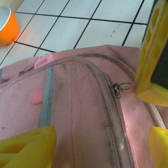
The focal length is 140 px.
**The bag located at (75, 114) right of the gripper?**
No

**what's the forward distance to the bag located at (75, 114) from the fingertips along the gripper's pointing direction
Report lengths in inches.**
0.8

